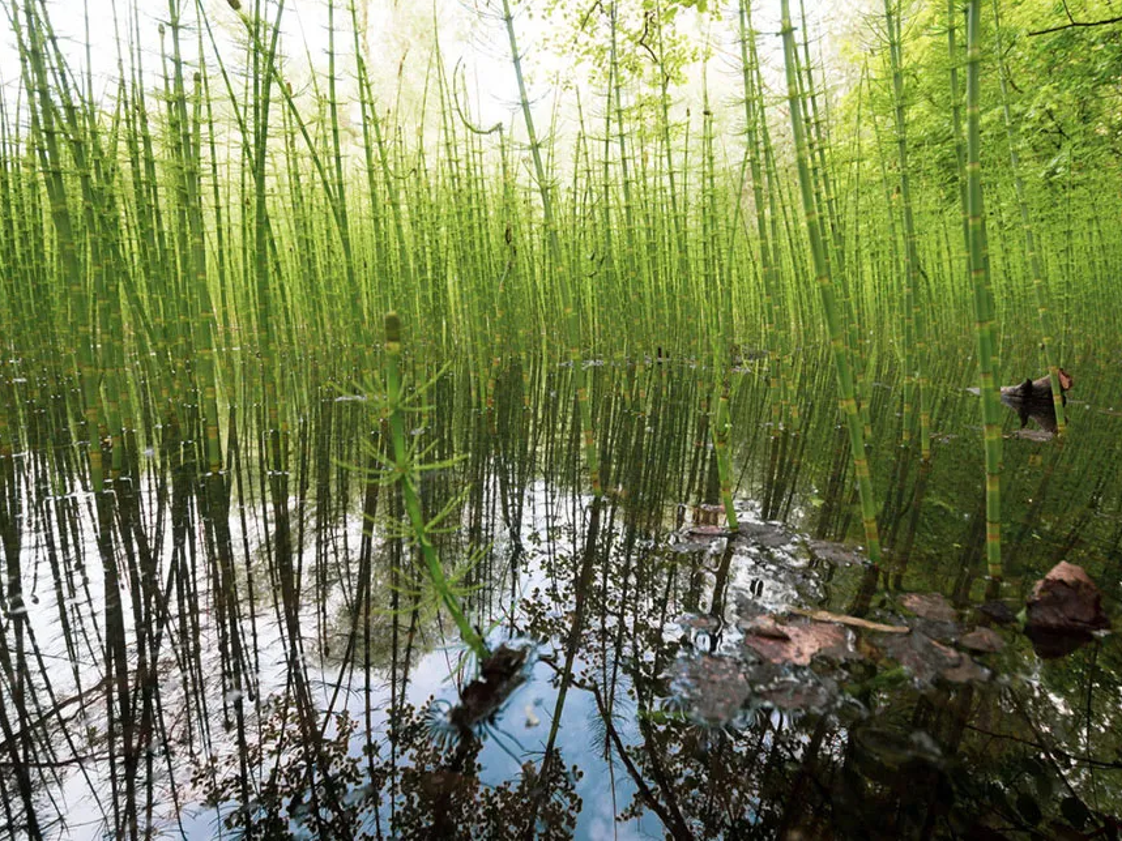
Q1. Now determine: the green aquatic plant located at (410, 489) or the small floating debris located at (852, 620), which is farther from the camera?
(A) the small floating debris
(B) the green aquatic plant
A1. (A)

